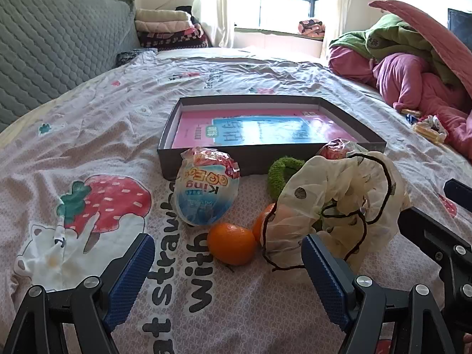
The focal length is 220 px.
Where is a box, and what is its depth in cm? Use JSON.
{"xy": [210, 160], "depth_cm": 18.1}
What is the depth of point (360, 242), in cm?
12.0
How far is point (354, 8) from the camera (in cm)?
213.2
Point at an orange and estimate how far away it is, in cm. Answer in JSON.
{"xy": [232, 244], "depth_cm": 15.4}
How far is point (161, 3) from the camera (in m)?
2.030
